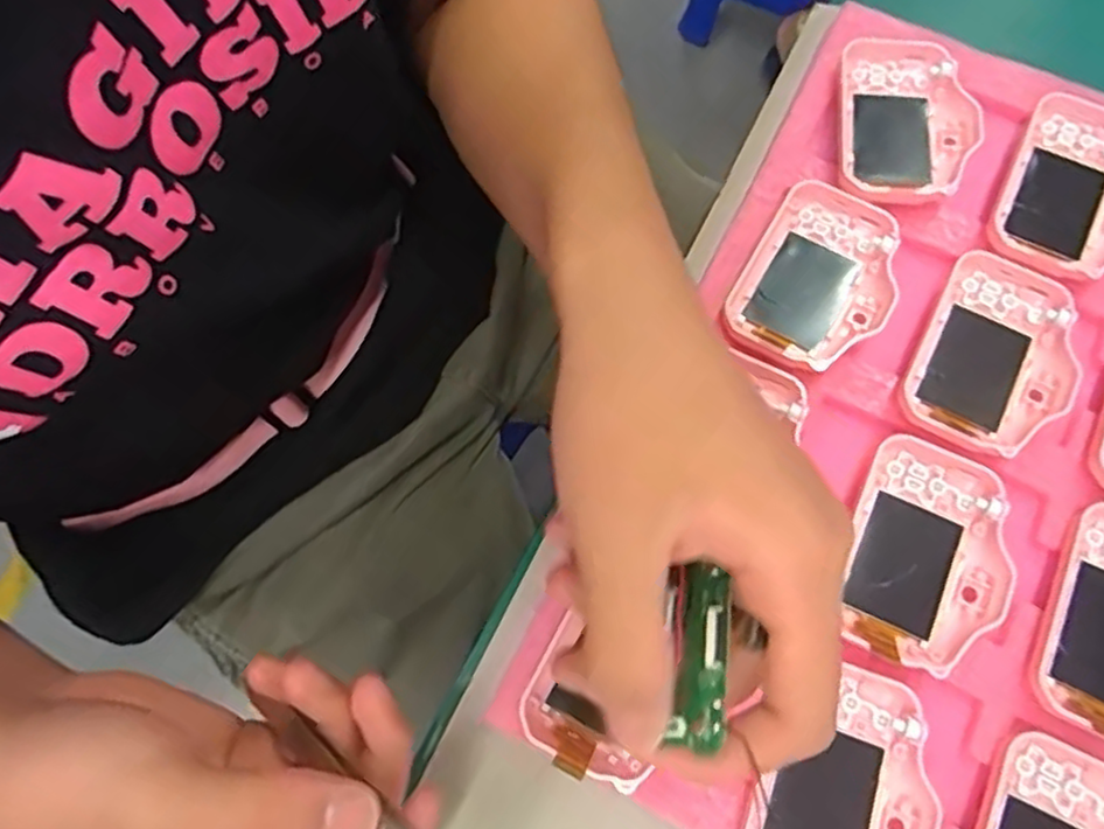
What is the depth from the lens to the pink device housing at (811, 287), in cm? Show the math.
Edges: (865, 201), (777, 361)
True size across the line of sight ≈ 7.9 cm
Size in pixels = √((865 - 777)² + (361 - 201)²) = 183 px
Focal length ≈ 780 px
Distance = focal length · true size / size in pixels = 780 · 7.9 / 183 = 33.7 cm
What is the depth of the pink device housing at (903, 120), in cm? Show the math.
Edges: (911, 40), (911, 205)
True size across the line of sight ≈ 7.6 cm
Size in pixels = 205 - 40 = 165 px
Distance = focal length · true size / size in pixels = 780 · 7.6 / 165 = 35.9 cm
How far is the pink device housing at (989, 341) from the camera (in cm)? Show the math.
Edges: (1043, 274), (965, 448)
True size across the line of sight ≈ 7.9 cm
Size in pixels = √((1043 - 965)² + (448 - 274)²) = 191 px
Distance = focal length · true size / size in pixels = 780 · 7.9 / 191 = 32.3 cm
